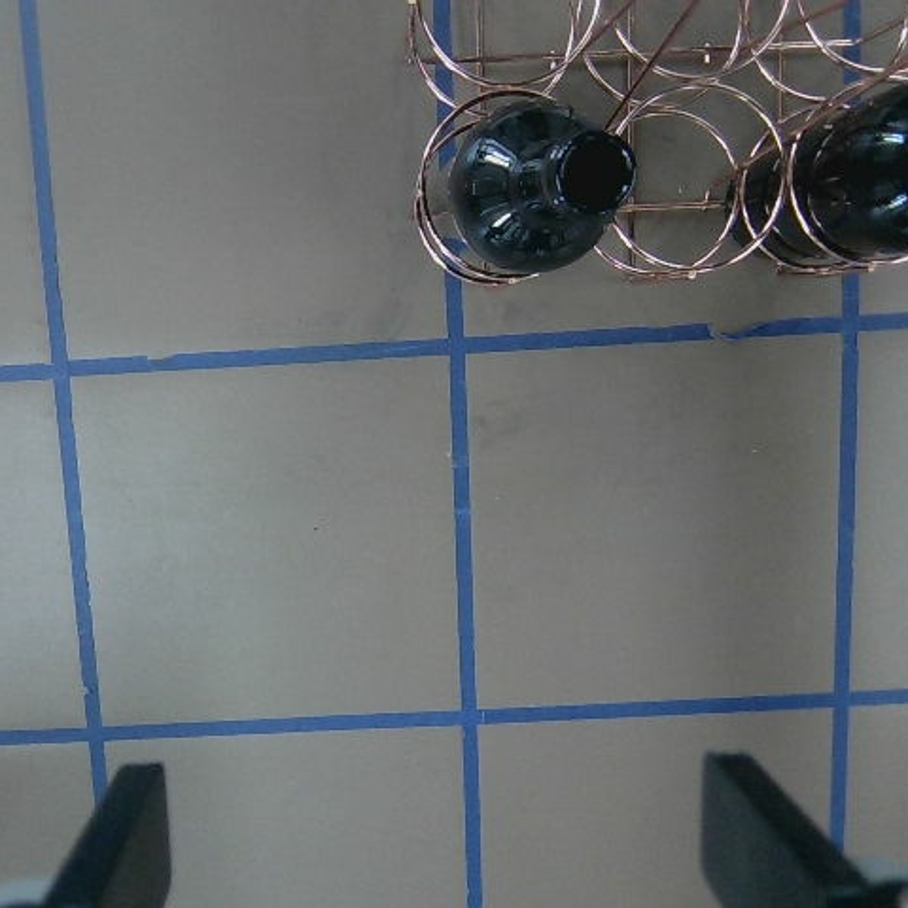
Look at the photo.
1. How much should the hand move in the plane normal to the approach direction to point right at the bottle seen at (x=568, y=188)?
right 5.2 cm and up 12.8 cm
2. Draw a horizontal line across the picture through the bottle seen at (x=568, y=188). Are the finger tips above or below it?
below
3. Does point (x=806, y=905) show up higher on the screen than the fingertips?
no
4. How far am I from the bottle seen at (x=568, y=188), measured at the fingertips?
19.1 cm
